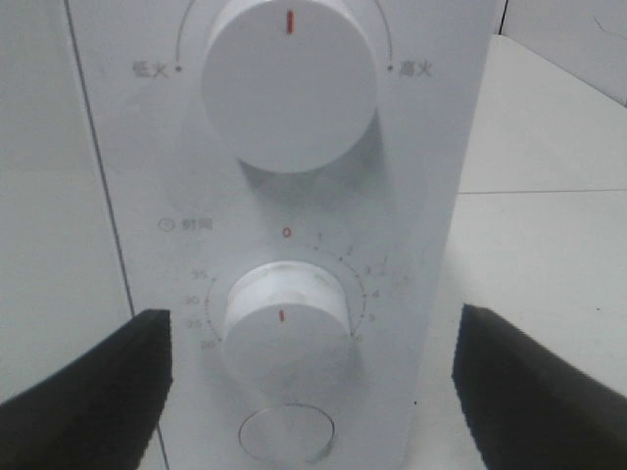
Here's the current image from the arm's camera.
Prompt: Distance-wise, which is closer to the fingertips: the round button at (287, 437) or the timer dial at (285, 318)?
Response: Should be the timer dial.

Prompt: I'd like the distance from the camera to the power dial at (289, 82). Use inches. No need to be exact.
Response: 4 in, roughly.

